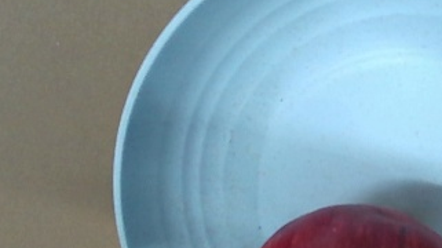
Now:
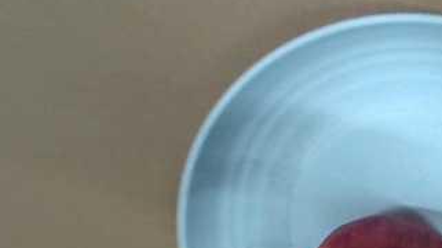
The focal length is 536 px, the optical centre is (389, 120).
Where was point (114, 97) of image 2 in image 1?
[40, 50]
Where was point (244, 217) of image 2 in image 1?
[201, 194]
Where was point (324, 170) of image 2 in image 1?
[297, 135]
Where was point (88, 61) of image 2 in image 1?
[4, 5]
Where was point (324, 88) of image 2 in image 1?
[291, 29]
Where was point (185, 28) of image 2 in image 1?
out of view
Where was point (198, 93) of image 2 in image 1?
[140, 41]
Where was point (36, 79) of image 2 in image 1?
out of view
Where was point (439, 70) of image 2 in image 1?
[440, 1]
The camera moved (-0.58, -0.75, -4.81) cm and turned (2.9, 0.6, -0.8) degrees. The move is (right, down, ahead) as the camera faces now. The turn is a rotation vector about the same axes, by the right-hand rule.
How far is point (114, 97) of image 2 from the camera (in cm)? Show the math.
Same point in image 1: (40, 50)
Lens distortion: too large to triangulate
Estimated depth ≈ 24.8 cm
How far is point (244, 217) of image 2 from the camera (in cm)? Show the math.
Same point in image 1: (201, 194)
Lens distortion: small
Without the rotation = (201, 194) rotated by (-2.9, -0.6, 0.8) degrees = (192, 219)
Disparity in x = 192 - 244 = -52 px
Pixels from centre = 192 - 389 = -197 px
Depth = (focal length * move right - pixels from centre * move ahead) / disparity = (536 * (-0.58) - (-197) * (-4.81)) / (-52) = (-310.88 - 947.57) / (-52) = -1258.45 / (-52) = 24.2 cm
